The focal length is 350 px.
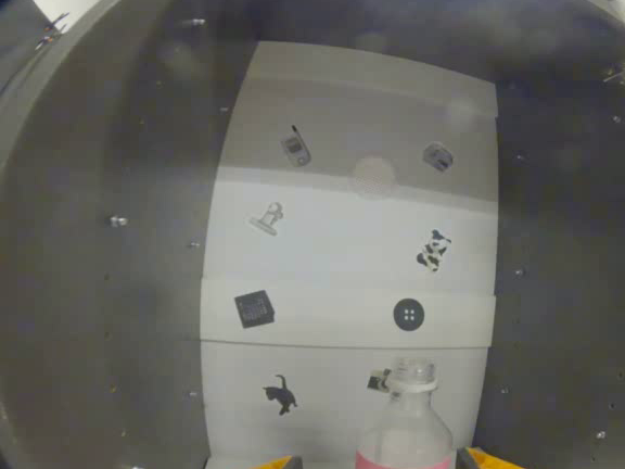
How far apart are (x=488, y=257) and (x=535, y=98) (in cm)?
25.8

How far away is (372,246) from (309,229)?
0.077 metres

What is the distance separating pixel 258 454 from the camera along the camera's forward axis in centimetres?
34.3

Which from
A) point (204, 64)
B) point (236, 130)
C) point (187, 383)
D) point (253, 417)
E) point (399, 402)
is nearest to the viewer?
point (399, 402)

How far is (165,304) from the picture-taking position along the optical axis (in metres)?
0.254

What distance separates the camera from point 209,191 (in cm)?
37.9

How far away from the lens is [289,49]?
1.451ft

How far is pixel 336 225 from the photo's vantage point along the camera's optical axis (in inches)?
15.81

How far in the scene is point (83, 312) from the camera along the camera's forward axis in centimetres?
13.2

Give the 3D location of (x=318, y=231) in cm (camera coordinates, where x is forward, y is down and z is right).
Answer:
(39.8, -0.4, 0.7)

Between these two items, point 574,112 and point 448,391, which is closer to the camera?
point 574,112

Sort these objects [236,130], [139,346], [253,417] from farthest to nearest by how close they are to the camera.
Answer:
[236,130], [253,417], [139,346]

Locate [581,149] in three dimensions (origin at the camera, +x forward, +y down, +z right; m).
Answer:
(0.269, -0.115, 0.265)

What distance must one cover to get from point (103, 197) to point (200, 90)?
0.168m

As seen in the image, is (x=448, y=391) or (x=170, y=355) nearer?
(x=170, y=355)

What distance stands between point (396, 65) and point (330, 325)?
42.3 cm

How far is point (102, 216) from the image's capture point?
0.496 feet

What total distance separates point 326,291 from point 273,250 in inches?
3.11

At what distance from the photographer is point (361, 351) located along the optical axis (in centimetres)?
37.6

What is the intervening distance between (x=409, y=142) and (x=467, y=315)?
0.267 meters

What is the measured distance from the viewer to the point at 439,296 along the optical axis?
39.5cm

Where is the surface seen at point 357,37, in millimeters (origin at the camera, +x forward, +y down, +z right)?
(409, -314, 44)

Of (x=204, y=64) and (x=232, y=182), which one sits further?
(x=232, y=182)
